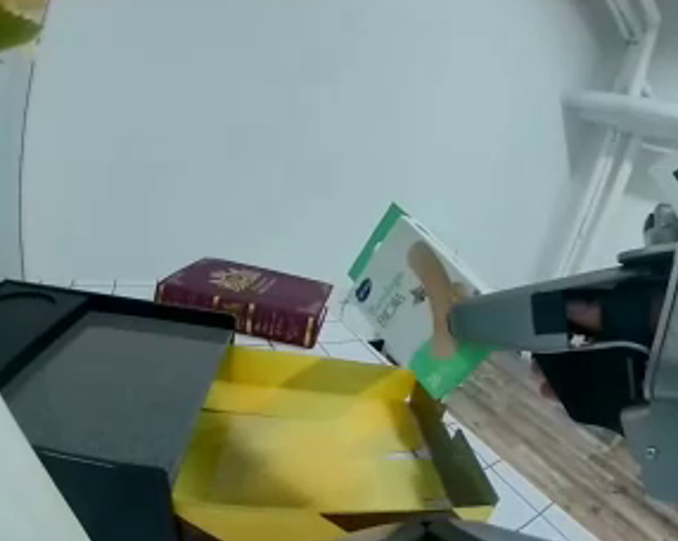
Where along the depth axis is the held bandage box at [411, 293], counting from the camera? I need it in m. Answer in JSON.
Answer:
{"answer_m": 0.227}
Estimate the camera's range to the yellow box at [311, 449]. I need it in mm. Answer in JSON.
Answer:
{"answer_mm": 286}
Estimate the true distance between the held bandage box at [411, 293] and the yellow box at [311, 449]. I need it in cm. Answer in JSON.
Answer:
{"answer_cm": 16.8}
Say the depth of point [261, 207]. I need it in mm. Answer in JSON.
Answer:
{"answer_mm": 1511}
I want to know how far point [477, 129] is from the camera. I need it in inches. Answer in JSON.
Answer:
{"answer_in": 76.4}
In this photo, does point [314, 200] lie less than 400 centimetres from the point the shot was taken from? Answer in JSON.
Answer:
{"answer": true}
